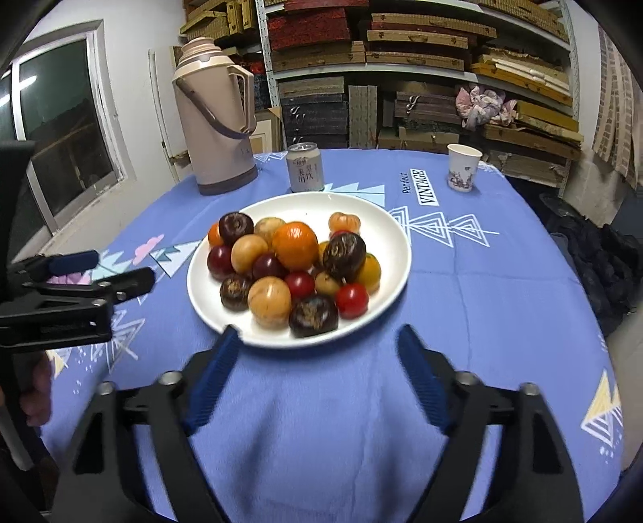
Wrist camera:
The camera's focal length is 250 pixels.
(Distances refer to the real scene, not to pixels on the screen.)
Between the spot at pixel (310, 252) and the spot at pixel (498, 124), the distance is 1348 mm.
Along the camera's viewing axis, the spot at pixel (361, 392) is 179 mm out.
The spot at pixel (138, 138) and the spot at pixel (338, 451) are 1663 mm apart.
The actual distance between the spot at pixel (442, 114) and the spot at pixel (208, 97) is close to 1198 mm.
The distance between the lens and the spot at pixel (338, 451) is 143 mm.
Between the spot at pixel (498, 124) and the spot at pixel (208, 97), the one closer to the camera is the spot at pixel (208, 97).
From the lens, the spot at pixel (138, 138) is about 1038 mm away.
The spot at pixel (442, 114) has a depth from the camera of 1023 mm.
